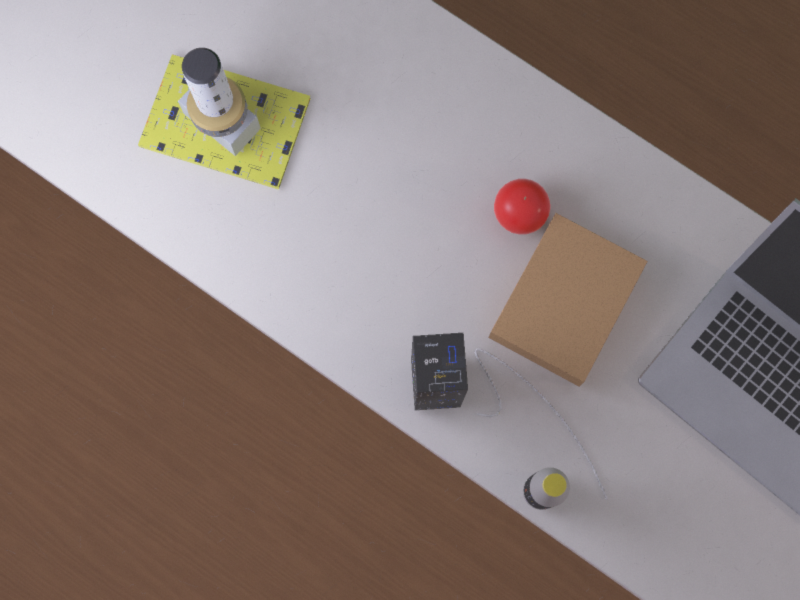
depth to the book seen at x=207, y=152 (m): 1.87
range the bottle seen at x=546, y=488 to the can seen at x=207, y=82 (m): 0.70
the box seen at x=439, y=371 distance to camera (m): 1.61
the bottle seen at x=546, y=488 distance from lens (m): 1.61
depth of the can seen at x=207, y=82 (m): 1.66
farther of the spot at pixel x=552, y=293 and the spot at pixel x=362, y=554: spot at pixel x=362, y=554
estimated depth of the spot at pixel x=366, y=553 (m): 2.49
measured depth of the spot at pixel x=211, y=151 (m): 1.87
